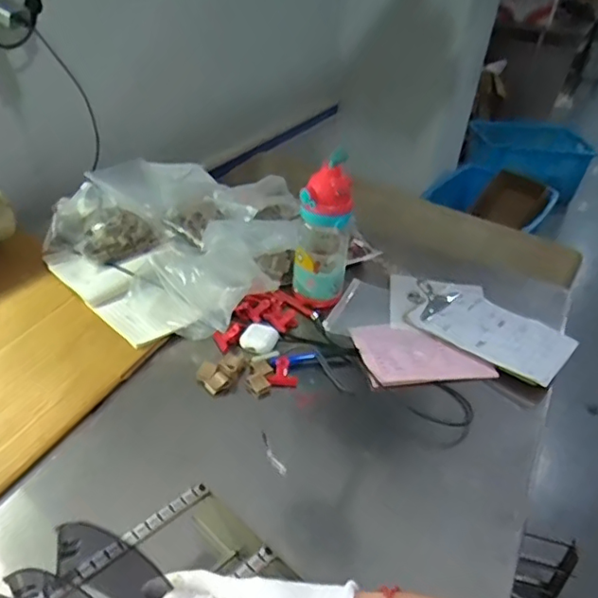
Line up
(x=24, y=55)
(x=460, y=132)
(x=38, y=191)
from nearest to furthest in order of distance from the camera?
(x=24, y=55) → (x=38, y=191) → (x=460, y=132)

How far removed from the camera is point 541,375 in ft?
2.462

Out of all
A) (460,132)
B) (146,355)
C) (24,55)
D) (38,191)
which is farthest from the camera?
(460,132)

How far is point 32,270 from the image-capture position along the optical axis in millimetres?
826

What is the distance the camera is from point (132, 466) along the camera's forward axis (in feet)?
2.119

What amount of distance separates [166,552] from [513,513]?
0.351m

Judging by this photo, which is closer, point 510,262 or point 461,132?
point 510,262

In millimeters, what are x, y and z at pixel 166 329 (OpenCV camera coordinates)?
(-172, 40, 754)

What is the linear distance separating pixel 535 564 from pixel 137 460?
110.7cm

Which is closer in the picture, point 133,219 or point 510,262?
point 133,219

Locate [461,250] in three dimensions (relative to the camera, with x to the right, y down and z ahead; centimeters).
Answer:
(45.7, -13.7, 164.6)

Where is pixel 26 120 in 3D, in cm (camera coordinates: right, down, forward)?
(-51.7, -33.9, 110.9)

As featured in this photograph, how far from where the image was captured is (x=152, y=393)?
0.703 m

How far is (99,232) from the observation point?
87.2 centimetres

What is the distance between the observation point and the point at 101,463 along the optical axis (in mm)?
636

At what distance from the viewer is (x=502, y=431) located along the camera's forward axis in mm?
682

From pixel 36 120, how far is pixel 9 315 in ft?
1.730

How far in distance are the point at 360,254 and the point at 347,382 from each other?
287mm

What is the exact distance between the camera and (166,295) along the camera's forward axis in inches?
30.50

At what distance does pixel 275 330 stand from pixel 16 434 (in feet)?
1.086

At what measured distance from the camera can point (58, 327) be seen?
749 mm

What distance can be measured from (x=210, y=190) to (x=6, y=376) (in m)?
0.500

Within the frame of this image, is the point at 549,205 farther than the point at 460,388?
Yes
